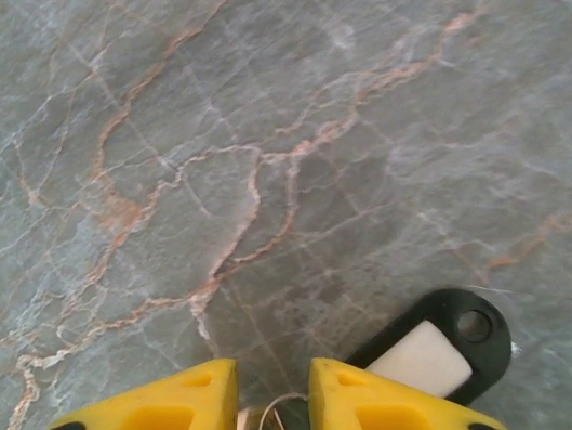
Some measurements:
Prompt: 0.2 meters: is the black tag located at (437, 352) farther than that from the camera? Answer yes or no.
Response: no

